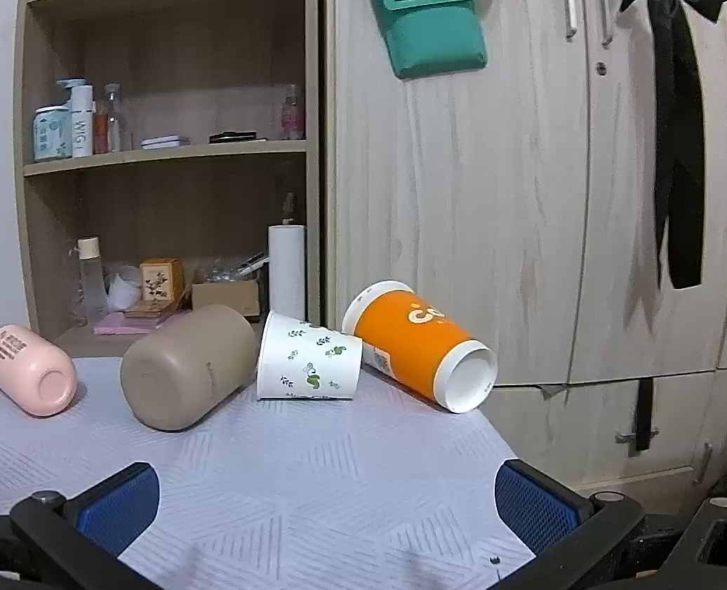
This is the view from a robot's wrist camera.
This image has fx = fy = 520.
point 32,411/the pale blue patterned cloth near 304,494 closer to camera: the pale blue patterned cloth near 304,494
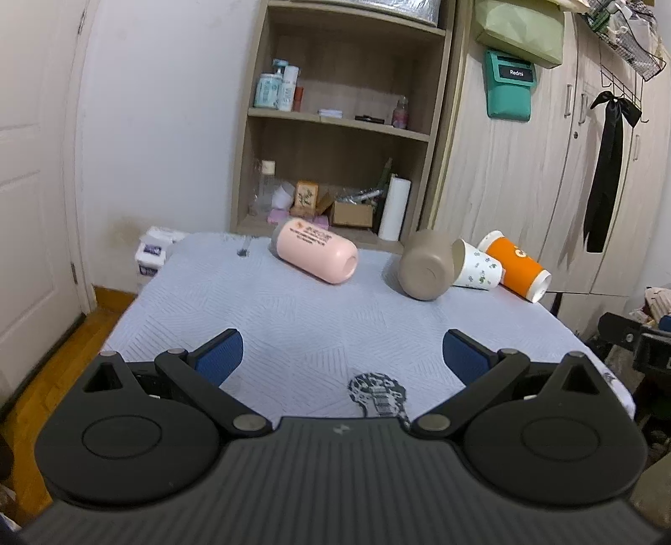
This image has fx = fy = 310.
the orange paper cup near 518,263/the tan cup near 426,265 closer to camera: the tan cup
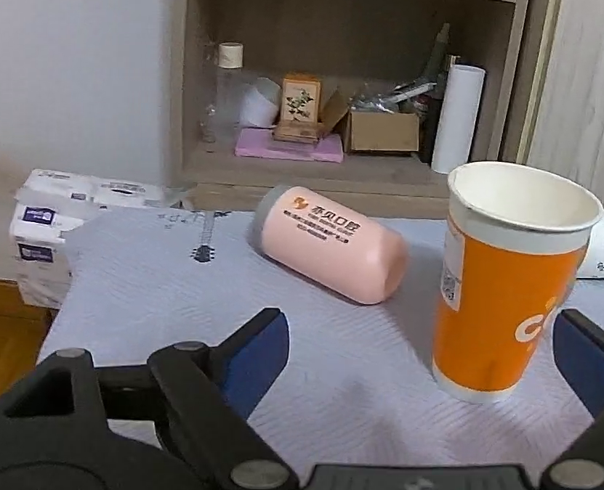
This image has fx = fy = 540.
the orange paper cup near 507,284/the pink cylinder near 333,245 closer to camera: the orange paper cup
